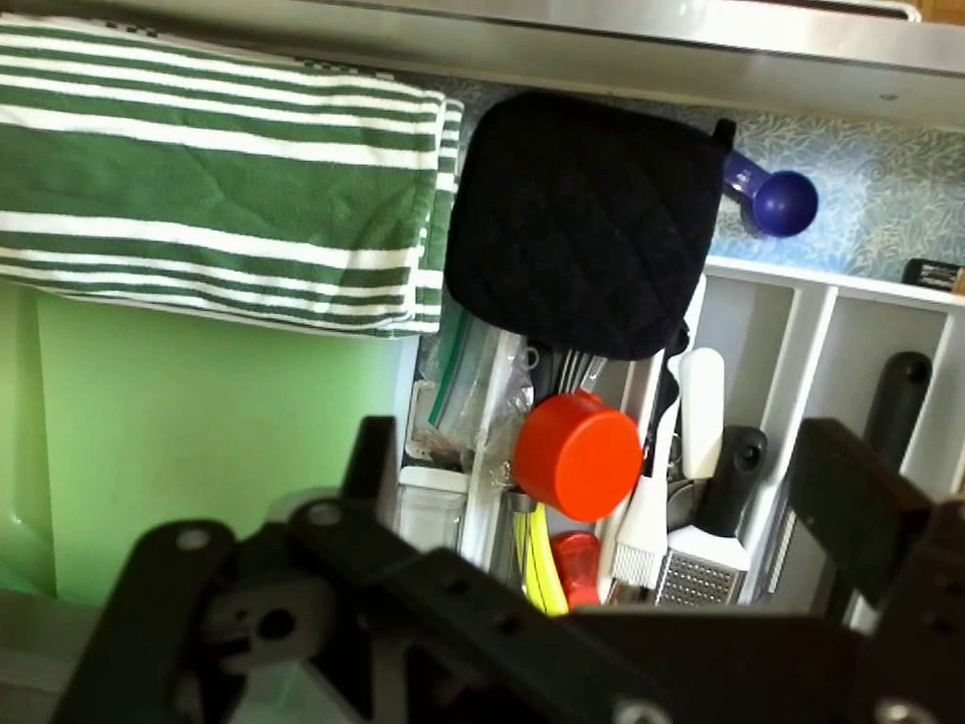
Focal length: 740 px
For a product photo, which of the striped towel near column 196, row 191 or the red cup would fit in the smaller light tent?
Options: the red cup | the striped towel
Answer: the red cup
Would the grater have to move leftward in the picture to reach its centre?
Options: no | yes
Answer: yes
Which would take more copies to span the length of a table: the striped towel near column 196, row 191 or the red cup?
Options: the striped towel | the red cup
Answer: the red cup
